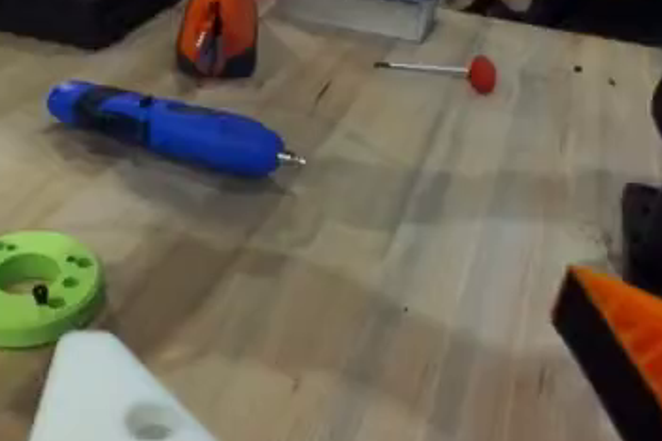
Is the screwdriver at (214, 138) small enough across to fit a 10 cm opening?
yes
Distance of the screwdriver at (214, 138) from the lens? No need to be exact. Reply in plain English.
Around 52 cm.
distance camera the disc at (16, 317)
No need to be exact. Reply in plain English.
I'd estimate 38 cm.
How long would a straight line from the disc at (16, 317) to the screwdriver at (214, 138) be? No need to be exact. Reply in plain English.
Roughly 22 cm.
